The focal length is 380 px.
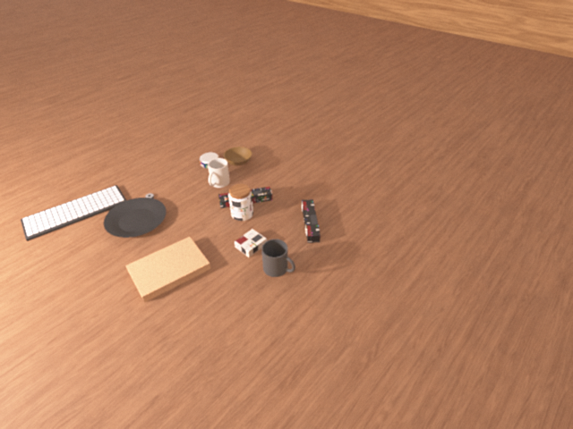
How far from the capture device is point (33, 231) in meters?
1.34

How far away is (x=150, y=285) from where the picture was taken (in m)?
1.14

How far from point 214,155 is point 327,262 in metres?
0.76

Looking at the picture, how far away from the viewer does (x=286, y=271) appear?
3.905 ft

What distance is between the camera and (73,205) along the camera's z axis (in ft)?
4.75

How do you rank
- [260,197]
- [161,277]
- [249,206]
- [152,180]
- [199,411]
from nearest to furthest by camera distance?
[199,411] < [161,277] < [249,206] < [260,197] < [152,180]

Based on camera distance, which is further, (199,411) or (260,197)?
(260,197)

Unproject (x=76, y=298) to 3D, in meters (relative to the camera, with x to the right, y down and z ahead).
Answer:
(-0.640, 0.255, 1.144)

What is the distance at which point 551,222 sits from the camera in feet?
4.51

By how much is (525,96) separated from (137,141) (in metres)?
2.16

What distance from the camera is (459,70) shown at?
2.48 m

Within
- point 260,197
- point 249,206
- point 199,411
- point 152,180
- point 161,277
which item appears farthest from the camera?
point 152,180

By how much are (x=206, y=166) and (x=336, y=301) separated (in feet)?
2.82

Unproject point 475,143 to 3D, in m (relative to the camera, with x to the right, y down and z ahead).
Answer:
(0.904, -0.340, 1.792)

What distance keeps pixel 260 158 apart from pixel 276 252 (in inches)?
24.19

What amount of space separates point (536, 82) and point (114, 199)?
249.5 centimetres

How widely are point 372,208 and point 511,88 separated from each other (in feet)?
4.91

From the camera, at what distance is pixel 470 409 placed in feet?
2.93

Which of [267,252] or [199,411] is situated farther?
[267,252]

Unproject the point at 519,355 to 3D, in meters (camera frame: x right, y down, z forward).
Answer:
(0.619, 0.374, 0.995)

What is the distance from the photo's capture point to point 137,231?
1356 millimetres

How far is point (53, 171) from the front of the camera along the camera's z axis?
165.0cm
